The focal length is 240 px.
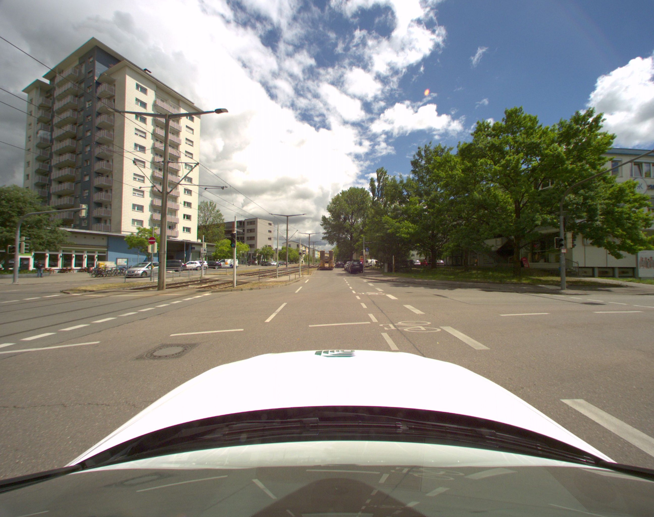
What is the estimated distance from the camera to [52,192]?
48.8 meters

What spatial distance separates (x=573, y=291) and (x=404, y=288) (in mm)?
8302

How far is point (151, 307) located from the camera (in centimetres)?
860

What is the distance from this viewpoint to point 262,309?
313 inches

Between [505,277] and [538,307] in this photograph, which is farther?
[505,277]

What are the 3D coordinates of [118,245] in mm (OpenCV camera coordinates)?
(-34280, -1891, 39327)

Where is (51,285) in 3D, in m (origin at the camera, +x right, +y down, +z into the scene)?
(-20.37, 2.01, 17.77)

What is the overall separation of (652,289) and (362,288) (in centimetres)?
1496

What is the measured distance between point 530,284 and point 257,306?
16.2m

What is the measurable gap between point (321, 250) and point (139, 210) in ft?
114

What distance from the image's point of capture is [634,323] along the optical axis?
554 centimetres

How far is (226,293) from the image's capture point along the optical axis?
1190cm

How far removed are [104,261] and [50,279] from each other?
1769cm

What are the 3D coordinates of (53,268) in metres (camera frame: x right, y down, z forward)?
(-37.65, 1.54, 33.19)

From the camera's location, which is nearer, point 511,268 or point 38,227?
point 511,268

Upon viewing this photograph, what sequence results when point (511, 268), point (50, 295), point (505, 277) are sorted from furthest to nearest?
point (511, 268), point (505, 277), point (50, 295)

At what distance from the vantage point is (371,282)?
60.1 ft

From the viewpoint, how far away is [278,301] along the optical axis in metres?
9.66

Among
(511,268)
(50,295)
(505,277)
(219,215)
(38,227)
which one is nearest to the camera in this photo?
(50,295)

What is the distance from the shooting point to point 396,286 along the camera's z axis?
15.4 metres

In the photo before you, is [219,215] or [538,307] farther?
[219,215]

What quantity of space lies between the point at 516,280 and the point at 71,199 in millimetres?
70172

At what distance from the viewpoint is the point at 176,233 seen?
50623 millimetres
